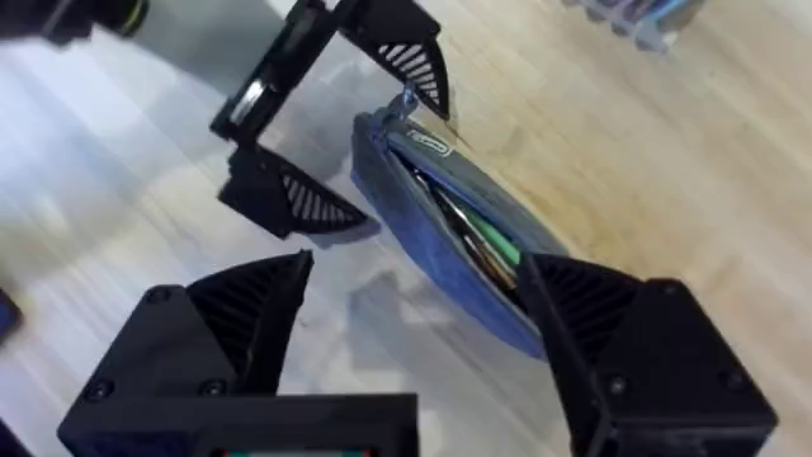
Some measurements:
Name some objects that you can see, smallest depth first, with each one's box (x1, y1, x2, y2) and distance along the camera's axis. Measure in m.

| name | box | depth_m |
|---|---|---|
| blue pencil case | [353, 90, 566, 358] | 0.321 |
| green pen | [461, 206, 520, 268] | 0.323 |

